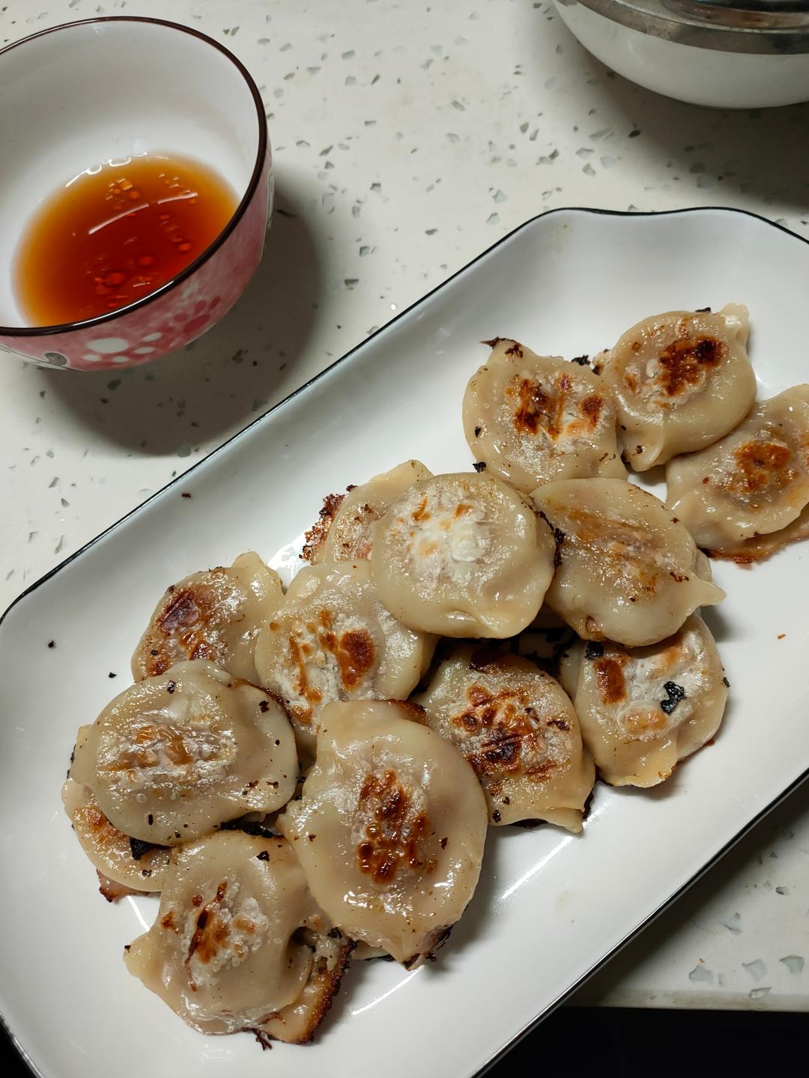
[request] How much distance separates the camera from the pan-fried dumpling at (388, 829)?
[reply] ~29.7 cm
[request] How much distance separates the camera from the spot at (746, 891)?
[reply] ~32.1 cm
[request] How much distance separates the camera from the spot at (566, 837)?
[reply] ~31.6 cm
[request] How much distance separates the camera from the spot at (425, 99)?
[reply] ~41.1 cm
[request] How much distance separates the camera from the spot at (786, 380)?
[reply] ~34.2 cm
